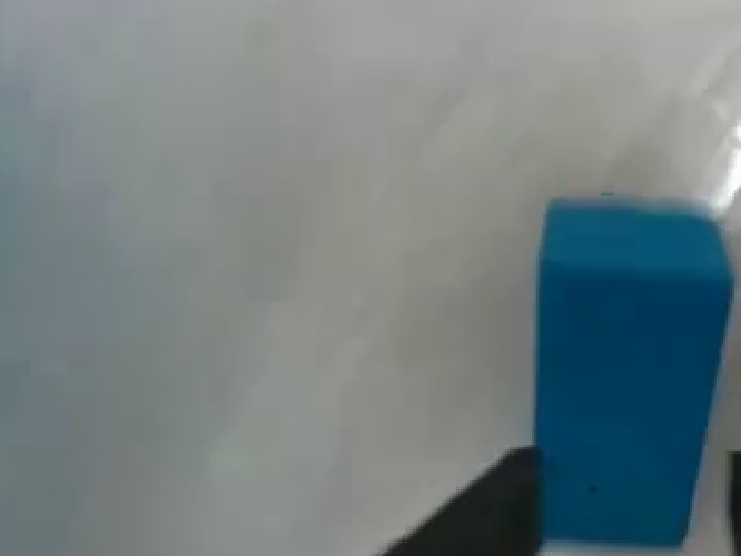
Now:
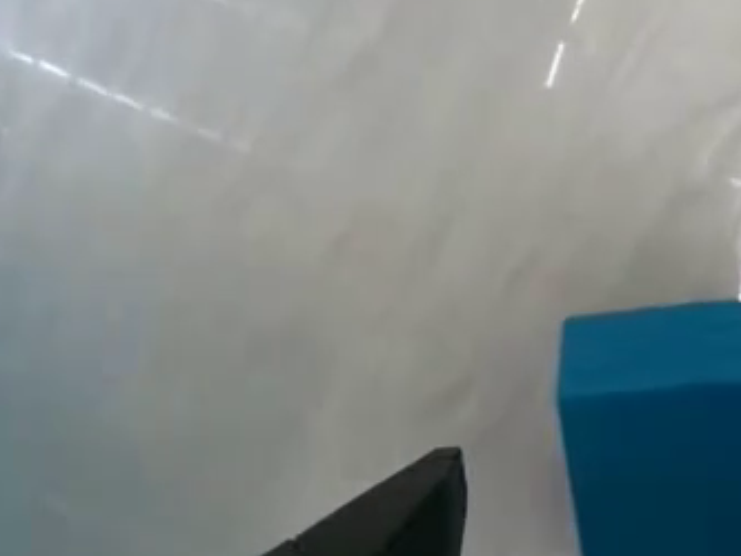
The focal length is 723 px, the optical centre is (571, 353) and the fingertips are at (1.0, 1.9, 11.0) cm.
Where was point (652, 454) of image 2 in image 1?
[612, 326]
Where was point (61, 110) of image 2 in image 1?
out of view
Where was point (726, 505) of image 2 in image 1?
[664, 380]
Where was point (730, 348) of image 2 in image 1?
[693, 253]
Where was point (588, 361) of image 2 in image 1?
[570, 237]
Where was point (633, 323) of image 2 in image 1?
[611, 215]
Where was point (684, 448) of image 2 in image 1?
[639, 326]
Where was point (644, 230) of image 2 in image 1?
[633, 132]
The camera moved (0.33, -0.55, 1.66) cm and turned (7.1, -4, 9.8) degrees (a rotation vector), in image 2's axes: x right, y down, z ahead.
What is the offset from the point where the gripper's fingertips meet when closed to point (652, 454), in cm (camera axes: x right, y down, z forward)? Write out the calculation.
Match in image 1: (612, 326)
Lens distortion: small
Corrected for the turn = (612, 326) rotated by (-7.1, 4, -9.8) degrees = (665, 404)
Parallax in y = 404 - 454 = -50 px
Pixels from centre = 404 - 353 = 51 px
Depth = (focal length * move down - pixels from centre * move ahead) / parallax = (723 * (-0.55) - 51 * 1.66) / (-50) = (-397.65 - 84.66) / (-50) = -482.31 / (-50) = 9.6 cm
Right of the camera = (x - centre x) * depth / focal length = (652 - 571) * 9.6 / 723 = 1.1 cm
Down from the camera = (y - centre y) * depth / focal length = (454 - 353) * 9.6 / 723 = 1.3 cm
Offset = (right, down, depth) - fingertips = (1.1, 1.3, 9.6) - (1.0, 1.9, 11.0) = (0.1, -0.6, -1.4) cm
Between the fingers? yes
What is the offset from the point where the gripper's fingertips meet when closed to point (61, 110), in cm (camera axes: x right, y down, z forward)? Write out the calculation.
Match in image 1: out of view, so can't triangulate
Depth by eye ~ 12.7 cm
Right of the camera = (x - centre x) * depth / focal length = (61 - 571) * 12.7 / 723 = -9.0 cm
Down from the camera = (y - centre y) * depth / focal length = (110 - 353) * 12.7 / 723 = -4.3 cm
Offset = (right, down, depth) - fingertips = (-9.0, -4.3, 12.7) - (1.0, 1.9, 11.0) = (-10.0, -6.2, 1.7) cm
Between the fingers? no
